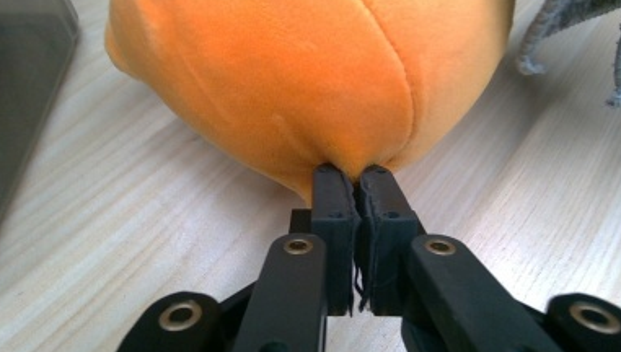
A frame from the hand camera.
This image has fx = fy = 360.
<question>What distance is the surface at <139, 303> from the camera at? Answer in inches. Number only.</question>
<answer>4.9</answer>
<question>Report the depth value at the surface at <25, 12>. Answer in inches. Number only.</question>
<answer>7.2</answer>
<question>depth of the surface at <473, 149>
Answer in inches. Number only.</question>
<answer>6.3</answer>
